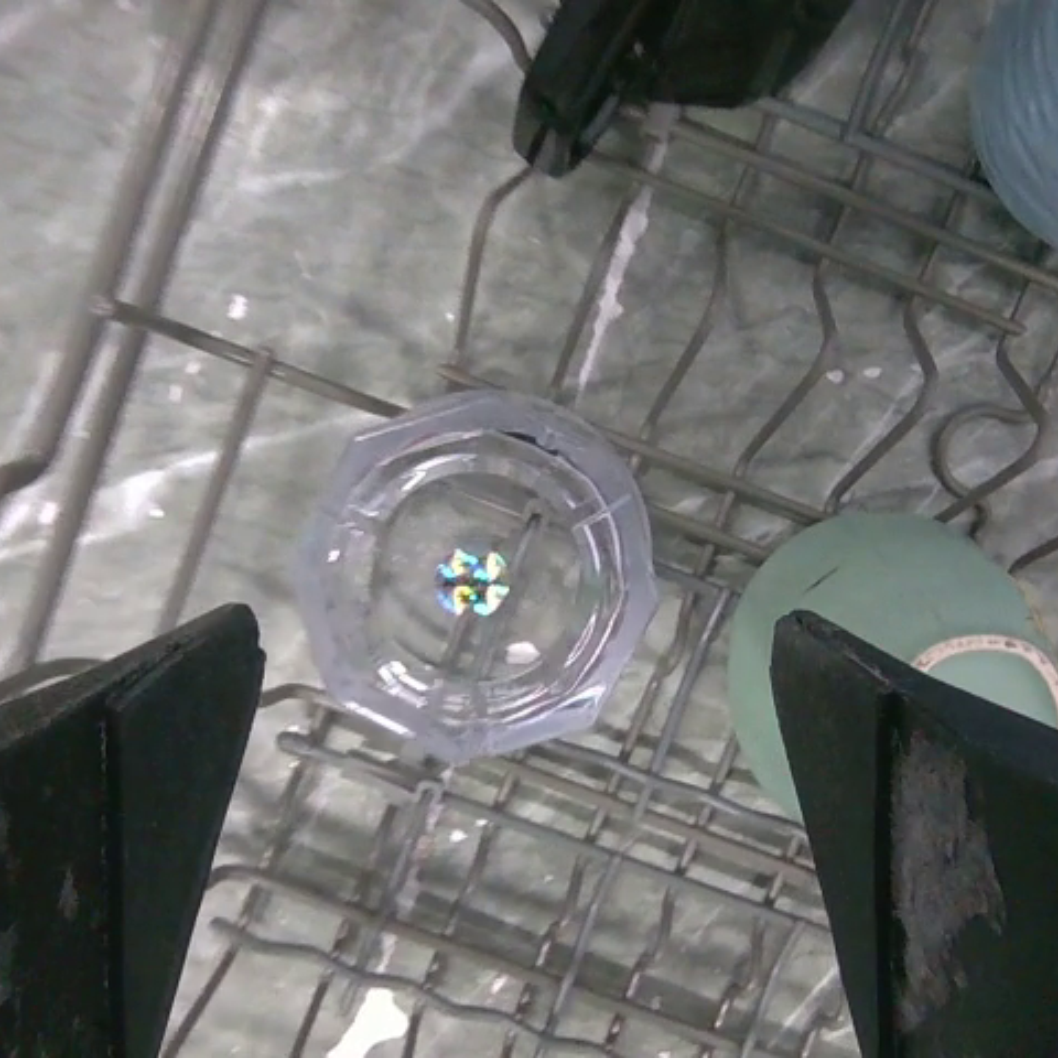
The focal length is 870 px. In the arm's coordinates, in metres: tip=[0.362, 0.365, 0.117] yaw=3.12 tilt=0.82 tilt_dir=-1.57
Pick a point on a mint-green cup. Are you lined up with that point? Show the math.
Mint-green cup: at (900, 583)
Going straight down, the gripper lands at: (544, 557)
Offset right in the picture ≈ 0.084 m
Offset up in the picture ≈ 0.000 m
Picture right, in the arm's axes = (cos(yaw), sin(yaw)) = (cos(3.12), sin(3.12)) = (-1.000, 0.022)
Picture up, in the arm's axes = (-sin(yaw), cos(yaw)) = (-0.022, -1.000)
Move = offset right × picture right + offset up × picture up = 0.084 × (-1.000, 0.022) + 0.000 × (-0.022, -1.000) = (-0.084, 0.002) m
Goal = tip + move = (0.362, 0.365) + (-0.084, 0.002) = (0.278, 0.367) m
Length of the move = √((-0.084)² + 0.002²) = 0.084 m
Lined up (within 0.02 m)? 0.084 ≥ 0.02, so no
